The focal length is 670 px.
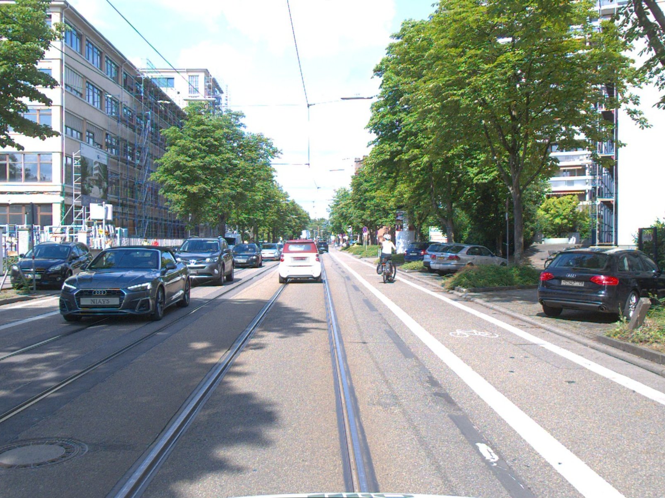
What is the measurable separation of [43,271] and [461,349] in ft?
53.0

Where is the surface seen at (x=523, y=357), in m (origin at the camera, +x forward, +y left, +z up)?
(9.21, -2.60, -1.41)

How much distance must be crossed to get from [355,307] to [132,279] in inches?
204

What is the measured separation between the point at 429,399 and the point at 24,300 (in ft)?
50.0

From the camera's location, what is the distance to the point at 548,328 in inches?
489

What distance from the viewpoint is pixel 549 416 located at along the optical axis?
239 inches

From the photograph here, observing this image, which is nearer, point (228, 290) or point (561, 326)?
point (561, 326)

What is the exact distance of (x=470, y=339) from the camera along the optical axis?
423 inches

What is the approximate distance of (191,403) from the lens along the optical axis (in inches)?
254

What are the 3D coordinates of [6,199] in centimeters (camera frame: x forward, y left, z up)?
(5747, 2811, 408)

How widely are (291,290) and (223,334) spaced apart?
9508 millimetres

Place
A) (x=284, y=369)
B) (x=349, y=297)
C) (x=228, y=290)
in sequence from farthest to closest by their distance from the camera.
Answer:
1. (x=228, y=290)
2. (x=349, y=297)
3. (x=284, y=369)

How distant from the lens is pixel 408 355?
30.1 feet

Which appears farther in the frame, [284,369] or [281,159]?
[281,159]

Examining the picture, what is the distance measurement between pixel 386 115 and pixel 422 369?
30.8 m

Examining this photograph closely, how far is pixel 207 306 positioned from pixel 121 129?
64272mm

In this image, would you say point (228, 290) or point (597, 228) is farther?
point (597, 228)

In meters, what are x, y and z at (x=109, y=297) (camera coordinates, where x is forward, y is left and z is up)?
(12.40, 4.14, -0.87)

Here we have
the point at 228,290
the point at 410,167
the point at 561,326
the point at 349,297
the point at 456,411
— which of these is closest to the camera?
the point at 456,411

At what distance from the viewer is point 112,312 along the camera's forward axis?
12368 millimetres

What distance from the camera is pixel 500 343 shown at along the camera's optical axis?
1050cm

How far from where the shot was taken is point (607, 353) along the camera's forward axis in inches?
382

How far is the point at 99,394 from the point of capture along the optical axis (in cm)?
676
